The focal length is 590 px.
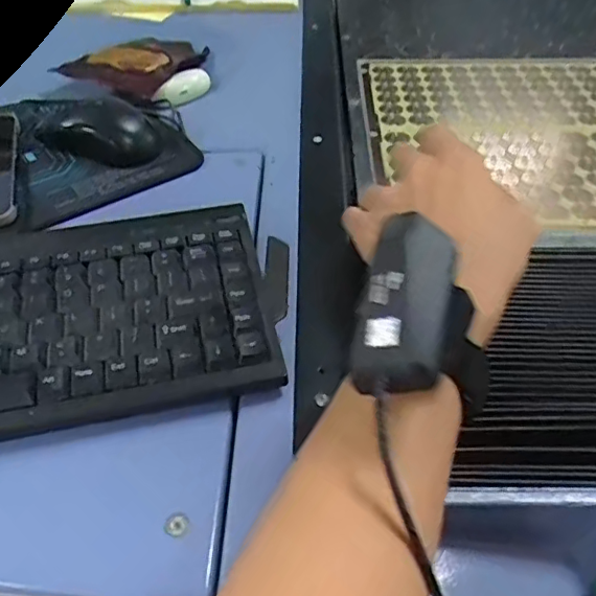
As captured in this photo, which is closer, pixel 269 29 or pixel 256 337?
pixel 256 337

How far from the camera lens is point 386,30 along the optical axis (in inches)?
27.00

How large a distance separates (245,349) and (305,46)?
0.471 m

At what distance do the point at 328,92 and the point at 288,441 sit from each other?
1.284 ft

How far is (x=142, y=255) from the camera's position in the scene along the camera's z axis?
35.8 cm

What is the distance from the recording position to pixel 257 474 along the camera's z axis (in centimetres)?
28.2

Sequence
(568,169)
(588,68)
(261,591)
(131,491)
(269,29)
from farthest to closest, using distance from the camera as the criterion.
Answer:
(269,29)
(588,68)
(568,169)
(131,491)
(261,591)

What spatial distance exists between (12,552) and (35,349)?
10.2 cm

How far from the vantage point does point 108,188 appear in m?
0.453

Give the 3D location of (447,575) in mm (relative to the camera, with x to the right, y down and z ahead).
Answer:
(68, 127, 269)

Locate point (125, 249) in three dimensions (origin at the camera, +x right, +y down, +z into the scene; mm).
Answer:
(-106, -30, 362)

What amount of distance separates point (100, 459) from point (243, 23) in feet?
1.966

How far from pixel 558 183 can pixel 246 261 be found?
0.259 meters

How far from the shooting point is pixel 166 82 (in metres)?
0.600

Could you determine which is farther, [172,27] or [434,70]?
[172,27]

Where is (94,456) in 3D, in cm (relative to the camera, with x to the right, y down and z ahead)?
(-9.6, 7.5, 27.7)

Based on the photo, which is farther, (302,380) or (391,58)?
(391,58)

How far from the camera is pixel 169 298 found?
1.090ft

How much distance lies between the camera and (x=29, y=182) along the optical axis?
1.498ft

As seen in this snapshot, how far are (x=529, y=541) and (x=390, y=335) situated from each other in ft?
0.492

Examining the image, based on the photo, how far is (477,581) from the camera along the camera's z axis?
0.887 ft

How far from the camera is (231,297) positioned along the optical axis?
0.333 meters

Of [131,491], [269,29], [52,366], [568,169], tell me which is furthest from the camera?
[269,29]
